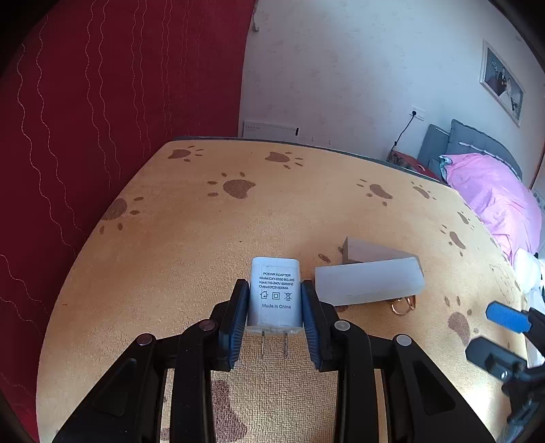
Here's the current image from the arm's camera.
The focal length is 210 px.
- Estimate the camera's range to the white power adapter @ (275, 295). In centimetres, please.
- It's about 10.9 cm away.
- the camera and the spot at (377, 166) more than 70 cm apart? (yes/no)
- no
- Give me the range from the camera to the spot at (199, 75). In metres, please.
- 0.443 m from the camera.
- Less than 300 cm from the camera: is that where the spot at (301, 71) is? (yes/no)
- yes
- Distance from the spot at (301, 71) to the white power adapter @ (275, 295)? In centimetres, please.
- My estimate is 153.1 cm.
